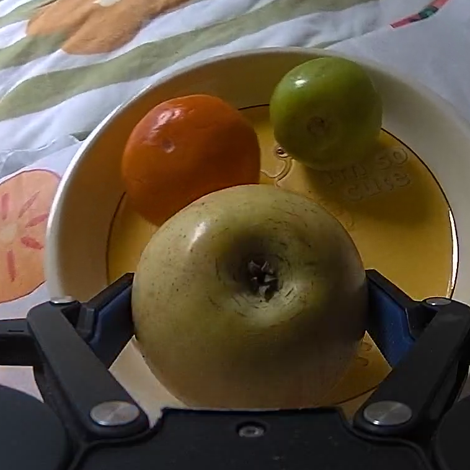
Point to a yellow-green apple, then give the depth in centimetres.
250,298, 10.8 cm

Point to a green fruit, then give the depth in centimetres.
325,111, 20.1 cm

